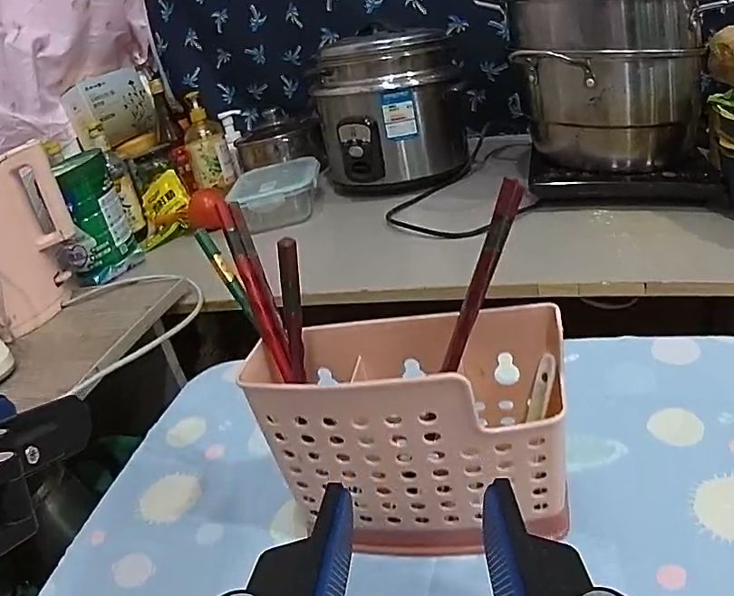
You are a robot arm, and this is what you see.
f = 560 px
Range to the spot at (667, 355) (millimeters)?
Roughly 470mm.
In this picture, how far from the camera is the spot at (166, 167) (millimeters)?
Roughly 1029mm.
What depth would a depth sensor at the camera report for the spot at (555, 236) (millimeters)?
Roughly 666mm.
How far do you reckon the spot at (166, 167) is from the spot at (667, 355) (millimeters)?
Roughly 927mm.
